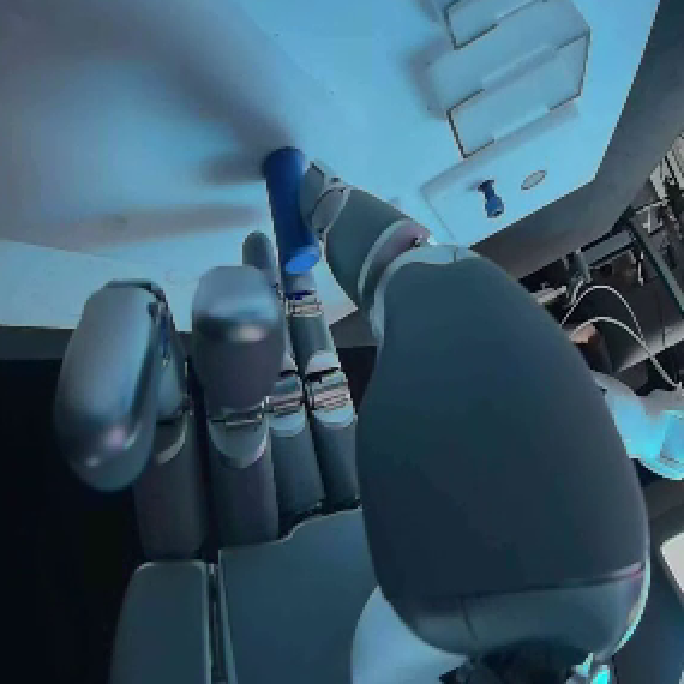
1. Can you tell if the spot at pixel (238, 212) is more than 0.1 m away from the camera?
yes
2. What depth does the camera see the spot at pixel (538, 154) at?
The depth is 0.178 m.
3. Tell me how far into the scene the spot at pixel (574, 279) sits, measured from the camera.
Estimated at 1.172 m.
4. Looking at this photo, what's the depth of the spot at pixel (207, 99)?
Roughly 0.096 m.
5. Does the camera see the spot at pixel (346, 111) from a shorter distance than the spot at pixel (440, 135)?
yes
